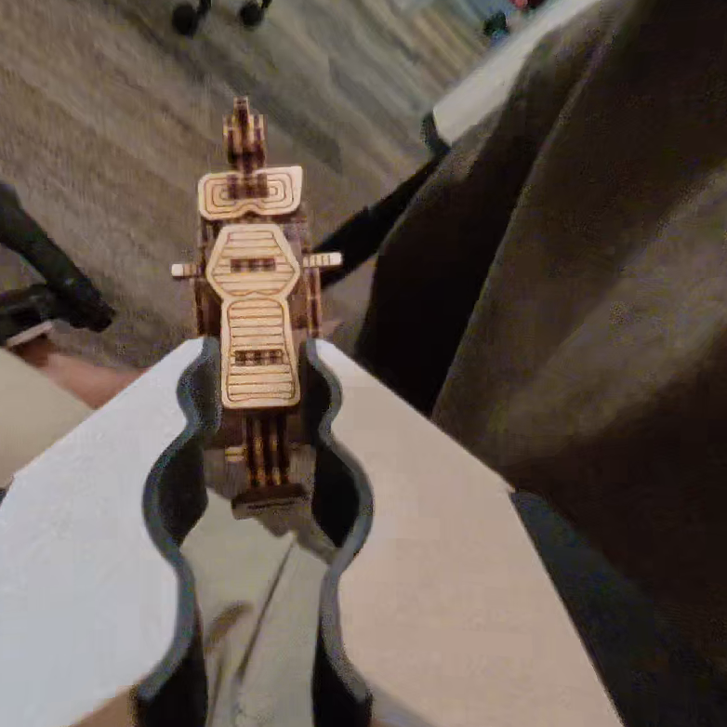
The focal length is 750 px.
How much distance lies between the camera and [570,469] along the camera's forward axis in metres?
0.223

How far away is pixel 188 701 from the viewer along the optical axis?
6.8cm

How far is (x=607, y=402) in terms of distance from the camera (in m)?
0.220

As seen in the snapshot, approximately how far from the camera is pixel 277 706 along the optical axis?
27.8 cm

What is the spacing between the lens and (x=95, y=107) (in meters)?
1.404

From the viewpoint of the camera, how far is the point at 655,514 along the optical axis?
0.658 feet

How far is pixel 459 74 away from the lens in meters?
3.856

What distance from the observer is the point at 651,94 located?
25.4cm

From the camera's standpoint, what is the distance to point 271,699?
0.280 meters
